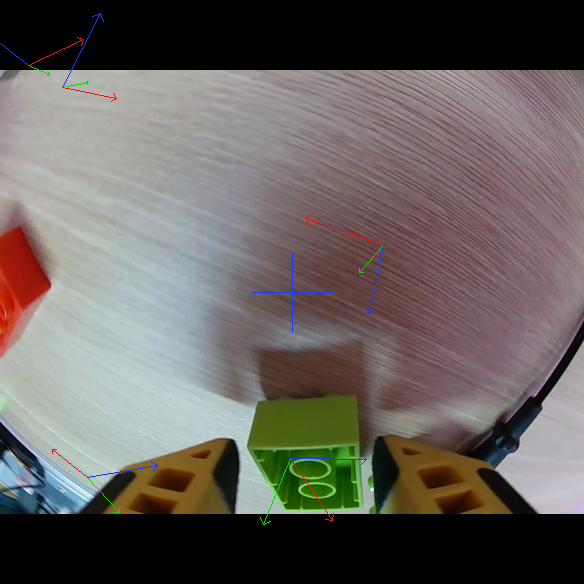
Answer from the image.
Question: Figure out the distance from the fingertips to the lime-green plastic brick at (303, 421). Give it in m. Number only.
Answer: 0.015

